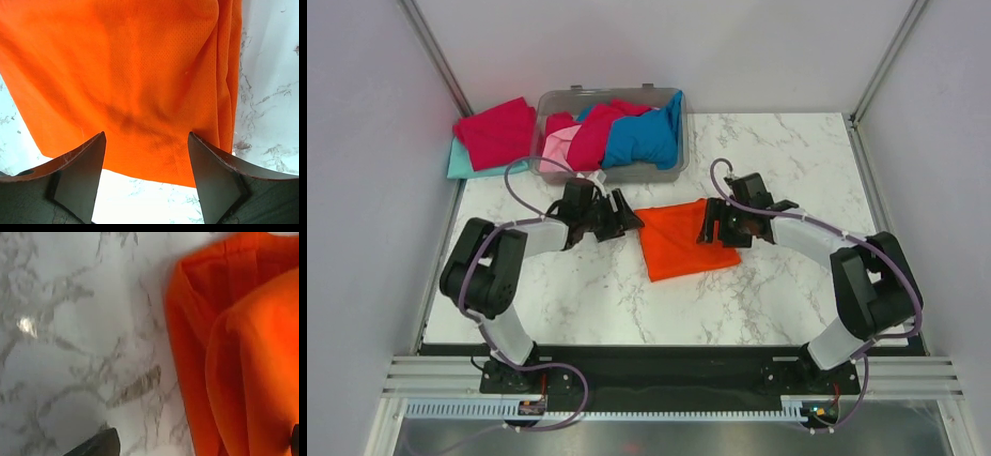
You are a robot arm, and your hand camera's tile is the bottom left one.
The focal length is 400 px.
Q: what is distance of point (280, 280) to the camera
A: 5.9 in.
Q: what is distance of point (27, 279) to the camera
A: 5.2 in.
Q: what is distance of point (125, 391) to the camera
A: 6.1 in.
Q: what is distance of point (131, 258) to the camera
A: 5.9 in.
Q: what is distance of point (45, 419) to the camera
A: 5.5 in.
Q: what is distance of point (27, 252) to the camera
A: 5.1 in.
